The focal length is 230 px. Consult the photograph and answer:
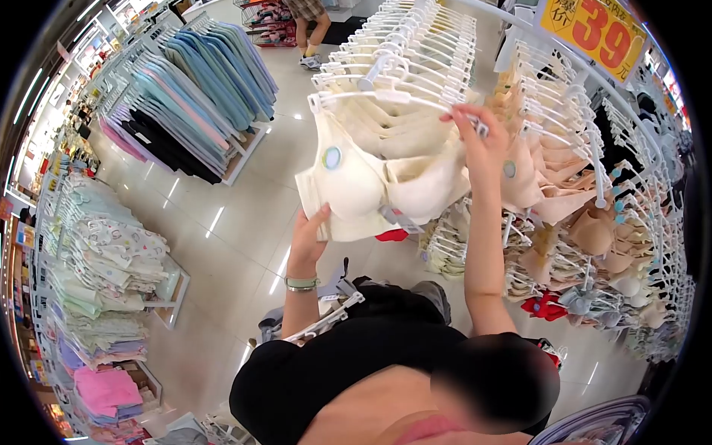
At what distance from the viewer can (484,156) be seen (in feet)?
0.807

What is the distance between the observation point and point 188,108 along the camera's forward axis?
0.855 metres

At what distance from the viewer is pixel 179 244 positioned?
1638 millimetres

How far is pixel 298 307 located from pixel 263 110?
1.371 meters

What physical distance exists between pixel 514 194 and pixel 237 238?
5.733 feet

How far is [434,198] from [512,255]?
81.5 cm

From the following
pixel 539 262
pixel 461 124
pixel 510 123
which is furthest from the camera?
pixel 539 262

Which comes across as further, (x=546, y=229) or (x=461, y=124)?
(x=546, y=229)

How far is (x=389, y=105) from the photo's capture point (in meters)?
0.470

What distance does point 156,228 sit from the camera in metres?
1.622

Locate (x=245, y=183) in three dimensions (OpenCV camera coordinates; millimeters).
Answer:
(-872, -311, 1678)

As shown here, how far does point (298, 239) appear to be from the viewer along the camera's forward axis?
0.376 m

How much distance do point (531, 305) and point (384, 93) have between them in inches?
49.96

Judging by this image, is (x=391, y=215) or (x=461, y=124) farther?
(x=391, y=215)

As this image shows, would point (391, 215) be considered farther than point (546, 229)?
No

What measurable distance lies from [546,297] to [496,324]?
102.3 cm

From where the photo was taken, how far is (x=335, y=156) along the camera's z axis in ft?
1.130

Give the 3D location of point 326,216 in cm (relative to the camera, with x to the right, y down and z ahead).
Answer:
(-4.9, -0.9, 38.0)

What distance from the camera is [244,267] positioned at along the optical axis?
152.6 centimetres

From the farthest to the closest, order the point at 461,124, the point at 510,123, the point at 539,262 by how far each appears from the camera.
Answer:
the point at 539,262, the point at 510,123, the point at 461,124

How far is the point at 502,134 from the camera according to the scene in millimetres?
236

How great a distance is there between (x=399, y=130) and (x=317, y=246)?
0.277m

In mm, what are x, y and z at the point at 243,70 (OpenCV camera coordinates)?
(-647, -887, 1013)
